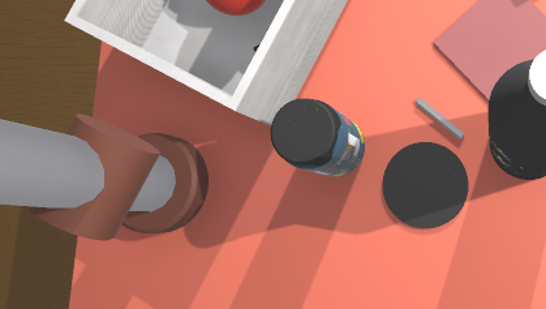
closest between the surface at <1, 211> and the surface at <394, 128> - the surface at <394, 128>
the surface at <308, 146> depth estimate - 54 centimeters
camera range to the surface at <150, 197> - 65 centimeters
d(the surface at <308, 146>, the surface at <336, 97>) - 14 centimeters
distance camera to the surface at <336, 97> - 67 centimeters
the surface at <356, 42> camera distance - 67 centimeters
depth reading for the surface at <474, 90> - 62 centimeters
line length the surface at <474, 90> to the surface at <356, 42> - 14 centimeters
